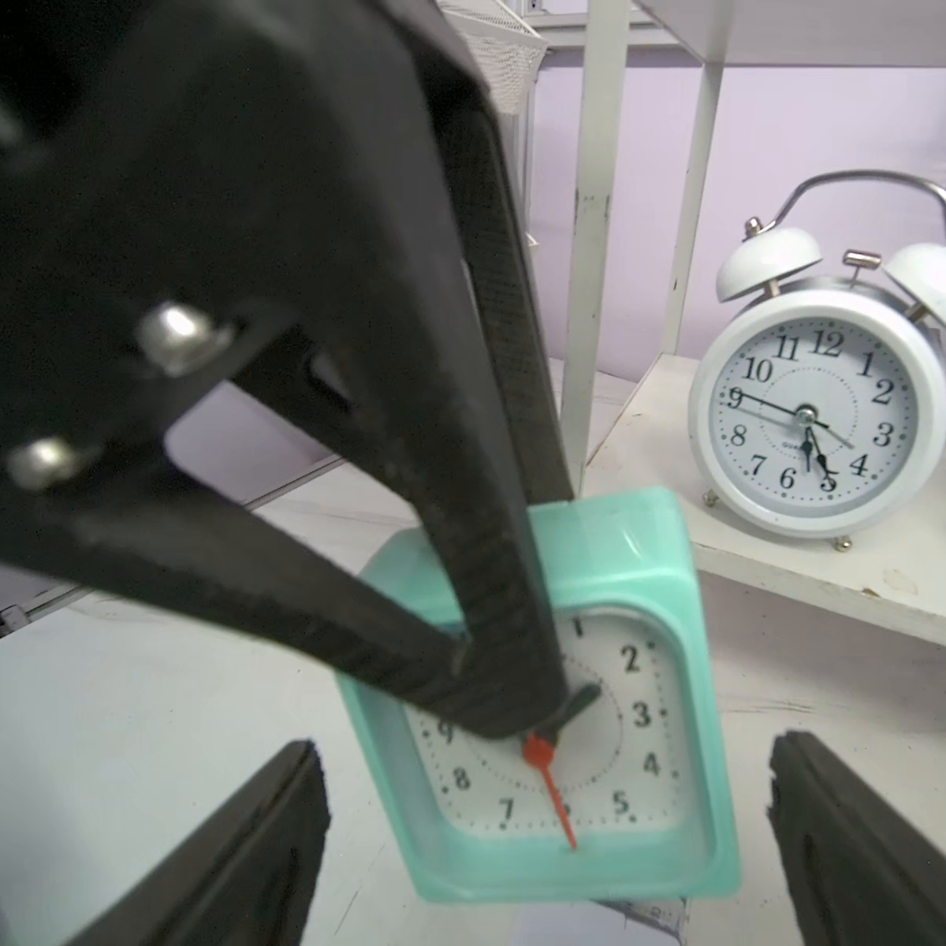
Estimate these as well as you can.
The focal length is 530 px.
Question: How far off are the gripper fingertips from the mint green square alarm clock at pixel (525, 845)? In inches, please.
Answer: 0.5 in

